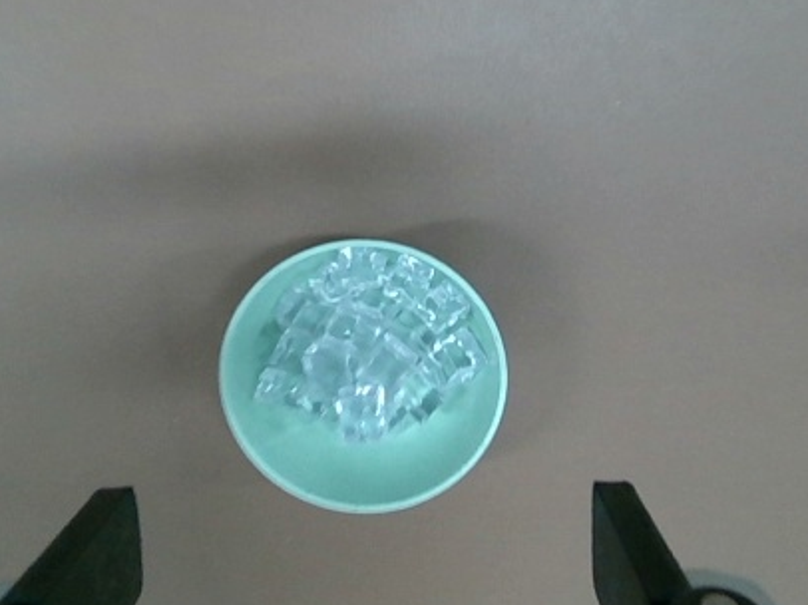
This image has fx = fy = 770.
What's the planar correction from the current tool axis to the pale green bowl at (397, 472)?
Right: 0.3 cm, then down: 9.0 cm.

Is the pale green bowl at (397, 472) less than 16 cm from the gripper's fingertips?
No.

